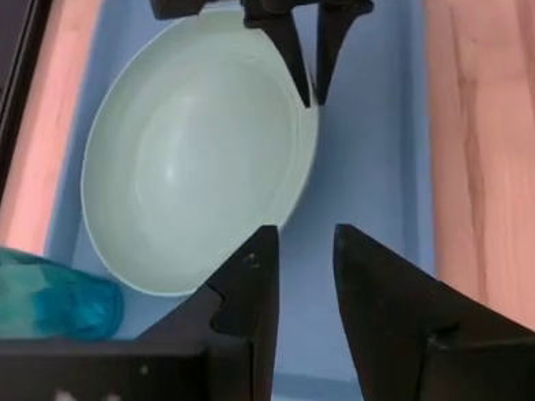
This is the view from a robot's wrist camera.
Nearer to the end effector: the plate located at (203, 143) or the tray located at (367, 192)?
the tray
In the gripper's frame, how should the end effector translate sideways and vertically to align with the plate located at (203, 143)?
left by 0.070 m / down by 0.062 m
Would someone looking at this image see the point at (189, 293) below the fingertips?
yes
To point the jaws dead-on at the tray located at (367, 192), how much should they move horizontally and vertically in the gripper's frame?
right by 0.066 m / down by 0.076 m
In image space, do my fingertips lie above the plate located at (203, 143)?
no
